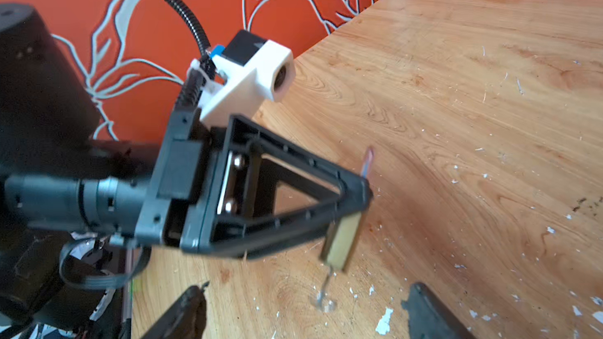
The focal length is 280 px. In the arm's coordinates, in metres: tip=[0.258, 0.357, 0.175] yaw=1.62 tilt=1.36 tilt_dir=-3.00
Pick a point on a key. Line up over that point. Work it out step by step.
Key: at (325, 303)
Spot straight below the gripper: below the picture
Offset right in the picture ~ -0.045 m
Offset up in the picture ~ 0.061 m
Picture right, in the arm's axes = (cos(yaw), sin(yaw)) = (cos(1.62), sin(1.62)) = (-0.049, 0.999)
Picture up, in the arm's axes = (-sin(yaw), cos(yaw)) = (-0.999, -0.049)
Move = offset right * picture right + offset up * picture up = -0.045 * (-0.049, 0.999) + 0.061 * (-0.999, -0.049) = (-0.059, -0.048) m
Target = tip + move = (0.258, 0.357) + (-0.059, -0.048) = (0.199, 0.309) m
Distance to move = sqrt((-0.059)**2 + (-0.048)**2) = 0.076 m
Lined up before the move (within 0.02 m)? 0.076 >= 0.02, so no
